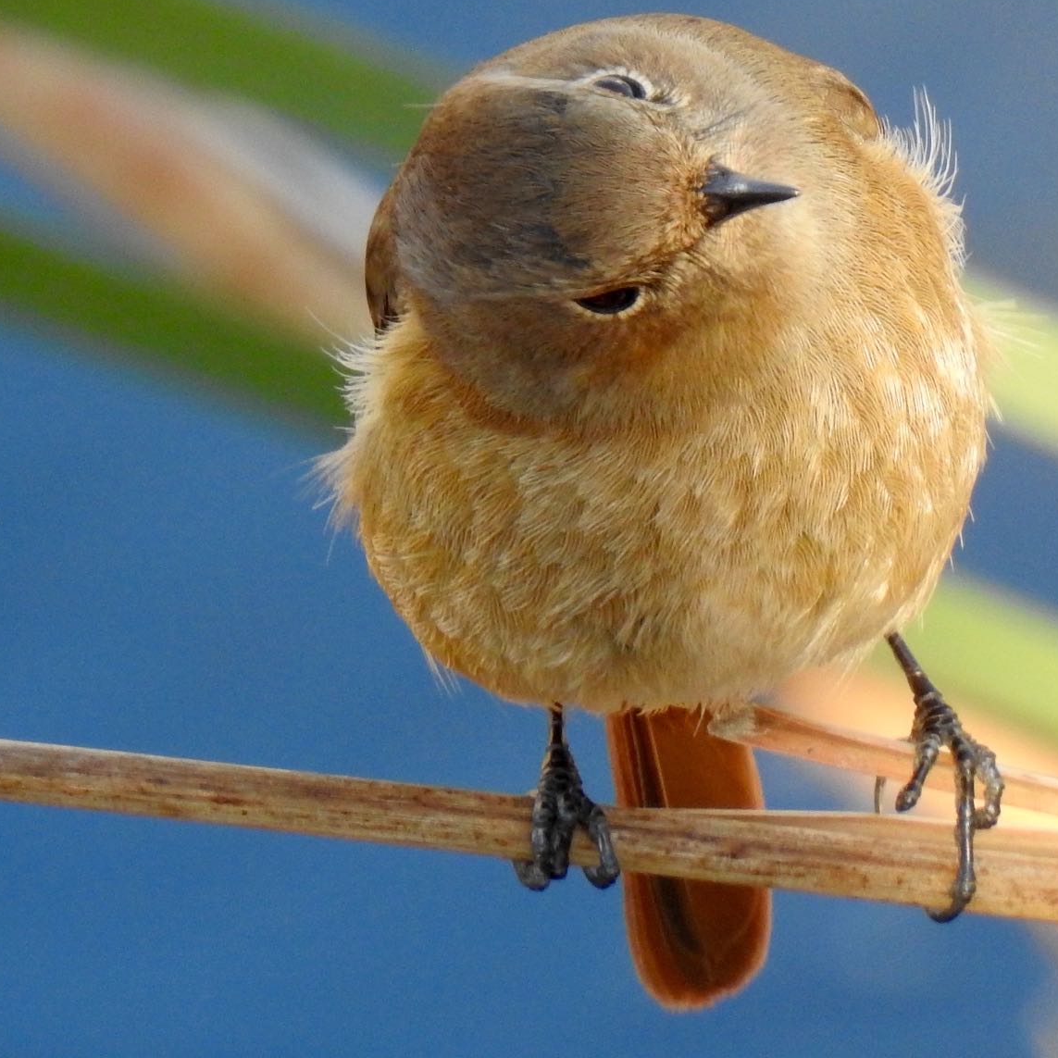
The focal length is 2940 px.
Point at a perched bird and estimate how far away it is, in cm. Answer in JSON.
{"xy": [665, 425], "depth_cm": 25.3}
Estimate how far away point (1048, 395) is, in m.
0.27
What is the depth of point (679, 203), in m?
0.24
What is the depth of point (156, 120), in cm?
30.8
